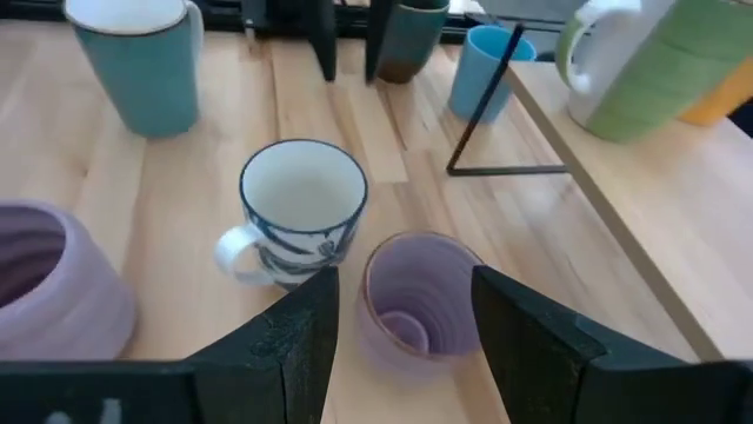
<question>Against the purple mug located at (x=66, y=296), is the blue-rimmed mug located at (x=304, y=187) farther from or nearer to the camera? Pick farther or closer.
[A] farther
[B] closer</question>
<answer>A</answer>
<question>Is the blue-rimmed mug located at (x=304, y=187) left or right of the fingertips from this viewpoint?
[A] left
[B] right</question>
<answer>A</answer>
<question>If the robot picked up the blue-rimmed mug located at (x=304, y=187), which way would it have to carry it in the image to reach the purple mug located at (x=66, y=296), down or up?
[A] up
[B] down</question>
<answer>B</answer>
<question>Which horizontal direction does the purple mug located at (x=66, y=296) take toward the blue-rimmed mug located at (x=304, y=187) in this image, right or left?
[A] right
[B] left</question>
<answer>A</answer>
